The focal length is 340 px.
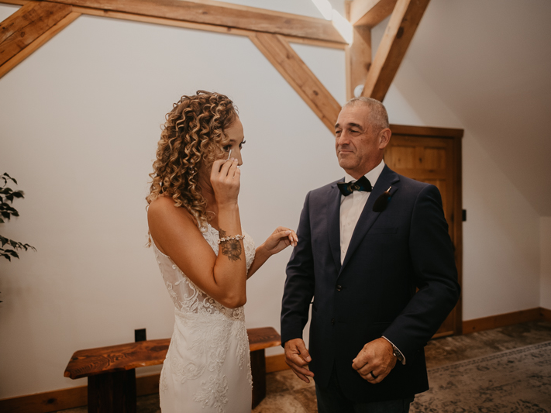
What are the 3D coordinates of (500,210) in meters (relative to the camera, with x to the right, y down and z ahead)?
(2.66, 0.05, 4.02)

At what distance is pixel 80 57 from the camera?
2.57 m

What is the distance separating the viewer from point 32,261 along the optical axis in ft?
8.19

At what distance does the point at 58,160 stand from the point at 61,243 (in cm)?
61

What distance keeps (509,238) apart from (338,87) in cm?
281

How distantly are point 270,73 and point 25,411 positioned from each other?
319cm

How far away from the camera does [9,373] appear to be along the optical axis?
247 centimetres

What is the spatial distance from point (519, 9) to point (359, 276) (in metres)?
2.63

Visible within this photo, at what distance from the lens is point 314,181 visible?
3.15m

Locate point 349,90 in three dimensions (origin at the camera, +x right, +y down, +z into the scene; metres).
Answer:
(0.70, -1.09, 3.21)

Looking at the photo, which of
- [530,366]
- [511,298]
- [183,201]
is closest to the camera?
[183,201]

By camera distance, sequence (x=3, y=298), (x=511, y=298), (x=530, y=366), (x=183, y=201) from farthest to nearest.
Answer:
(x=511, y=298), (x=530, y=366), (x=3, y=298), (x=183, y=201)

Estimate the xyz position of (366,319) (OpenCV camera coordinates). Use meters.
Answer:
(0.35, 0.43, 1.30)

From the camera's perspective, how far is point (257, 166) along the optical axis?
9.73ft

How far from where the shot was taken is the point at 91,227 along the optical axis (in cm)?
259

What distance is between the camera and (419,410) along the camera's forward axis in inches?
95.5

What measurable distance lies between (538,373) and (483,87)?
8.65 ft

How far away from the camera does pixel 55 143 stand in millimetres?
2526

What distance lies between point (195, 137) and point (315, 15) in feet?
8.36

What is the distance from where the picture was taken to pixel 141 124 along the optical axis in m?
2.69

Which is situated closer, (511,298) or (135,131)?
(135,131)

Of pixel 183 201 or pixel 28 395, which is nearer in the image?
pixel 183 201
